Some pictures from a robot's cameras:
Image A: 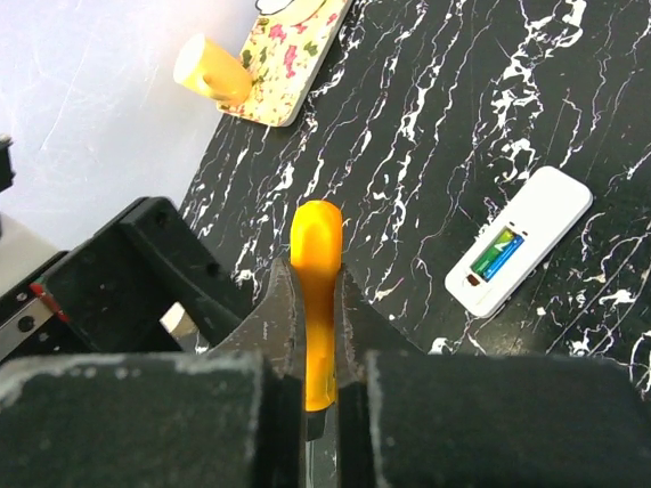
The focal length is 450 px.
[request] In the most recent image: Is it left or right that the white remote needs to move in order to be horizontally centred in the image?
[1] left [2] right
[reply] [1] left
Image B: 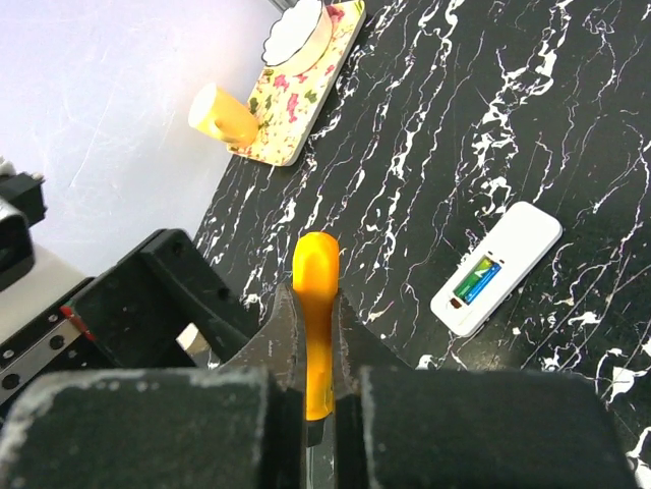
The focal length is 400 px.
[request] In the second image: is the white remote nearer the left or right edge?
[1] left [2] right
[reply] [2] right
